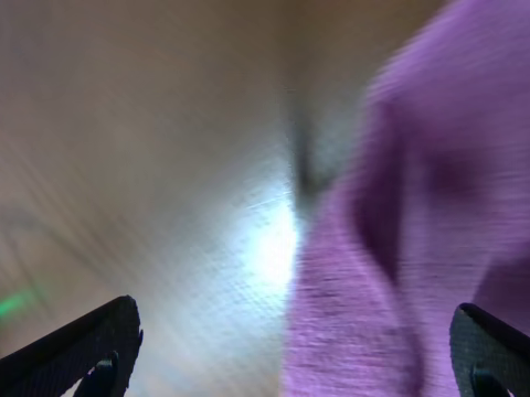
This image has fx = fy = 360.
Prompt: Determine the axial distance between the fingertips and the fuzzy purple fabric near x=486, y=205.
Response: Approximately 1.6 cm.

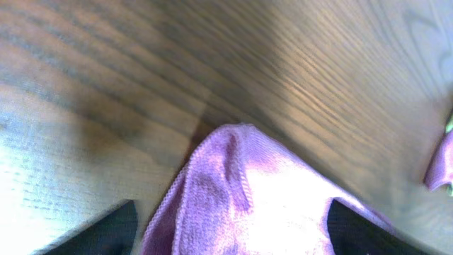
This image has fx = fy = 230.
Prompt: Determine the axial distance between the fingertips and the cloth near x=248, y=201.
Response: Approximately 6.3 cm.

